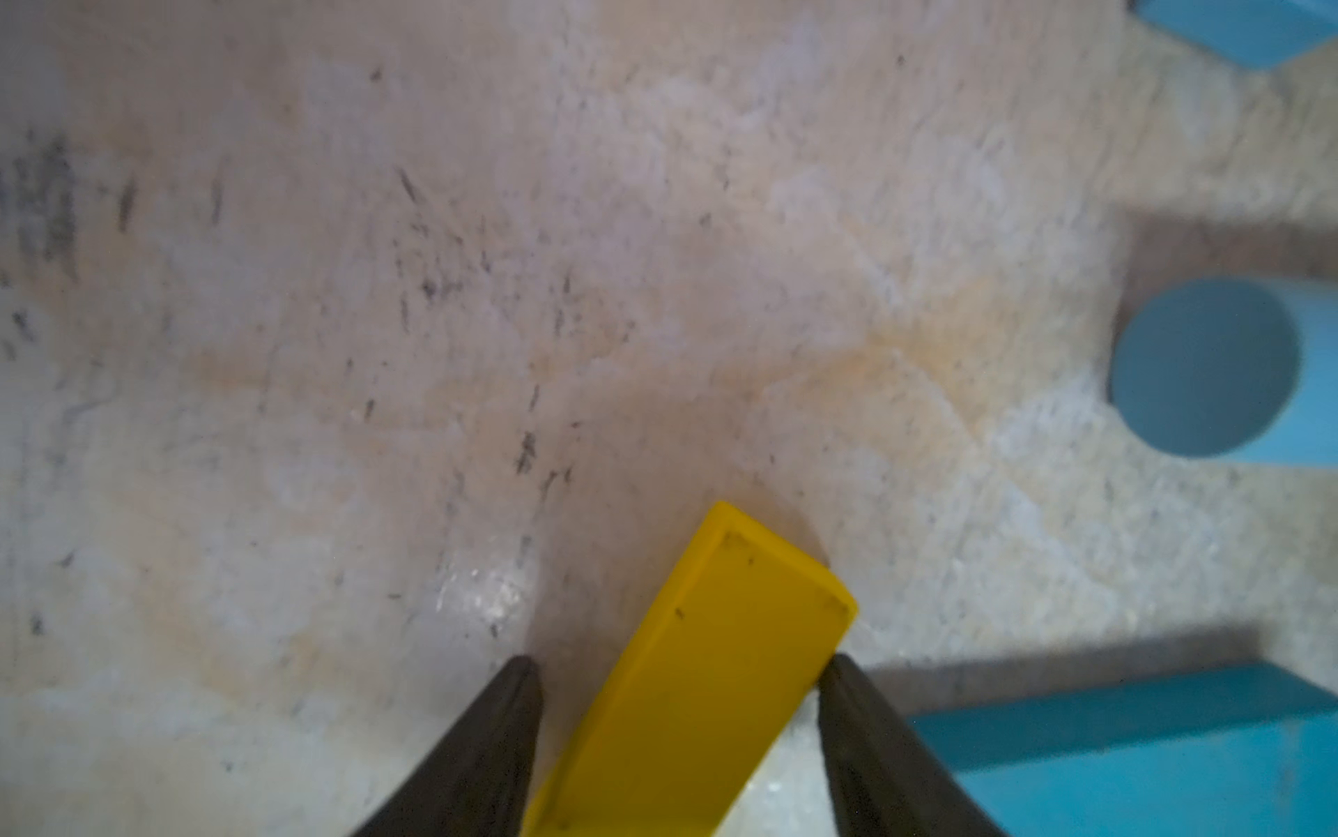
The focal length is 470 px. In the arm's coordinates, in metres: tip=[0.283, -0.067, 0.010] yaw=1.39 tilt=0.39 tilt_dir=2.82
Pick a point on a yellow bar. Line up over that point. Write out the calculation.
Yellow bar: pixel (731, 623)
Where the gripper would land: (676, 679)
Offset right in the image: about 0.009 m
Offset up in the image: about 0.015 m
Image right, in the arm's axes = (cos(yaw), sin(yaw)) = (cos(1.39), sin(1.39)) = (0.180, 0.984)
Image up, in the arm's axes = (-sin(yaw), cos(yaw)) = (-0.984, 0.180)
Move = offset right * image right + offset up * image up = 0.009 * (0.180, 0.984) + 0.015 * (-0.984, 0.180) = (-0.013, 0.012) m
Target = tip + move = (0.283, -0.067) + (-0.013, 0.012) = (0.270, -0.055) m
Length of the move = sqrt((-0.013)^2 + 0.012^2) = 0.018 m
Lined up before the move (within 0.02 m)? 0.018 < 0.02, so yes
